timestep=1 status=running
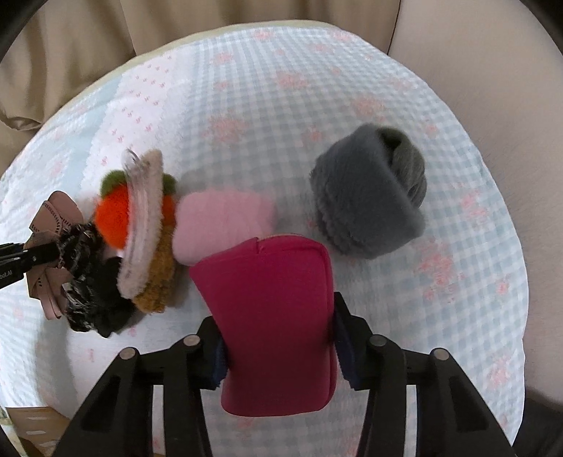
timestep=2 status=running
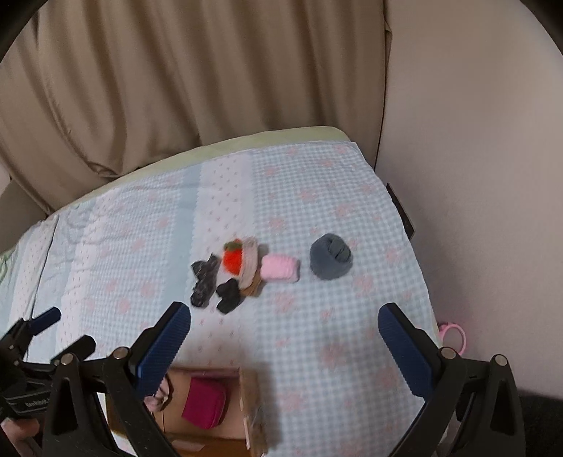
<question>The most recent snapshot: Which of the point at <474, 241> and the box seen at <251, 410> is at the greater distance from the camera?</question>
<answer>the point at <474, 241></answer>
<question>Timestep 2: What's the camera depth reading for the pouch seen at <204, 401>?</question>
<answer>0.28m</answer>
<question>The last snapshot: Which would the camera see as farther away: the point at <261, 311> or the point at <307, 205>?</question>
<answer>the point at <307, 205></answer>
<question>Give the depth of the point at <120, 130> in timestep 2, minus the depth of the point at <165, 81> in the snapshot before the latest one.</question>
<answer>0.41m</answer>
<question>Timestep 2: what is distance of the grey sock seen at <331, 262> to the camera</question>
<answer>0.39m</answer>
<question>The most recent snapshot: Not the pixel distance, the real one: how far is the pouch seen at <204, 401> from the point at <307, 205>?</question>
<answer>0.49m</answer>
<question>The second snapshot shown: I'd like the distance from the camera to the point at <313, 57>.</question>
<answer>0.66m</answer>
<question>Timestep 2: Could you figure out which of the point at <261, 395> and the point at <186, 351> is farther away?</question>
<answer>the point at <186, 351></answer>
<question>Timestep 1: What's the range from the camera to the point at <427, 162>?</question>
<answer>0.19m</answer>
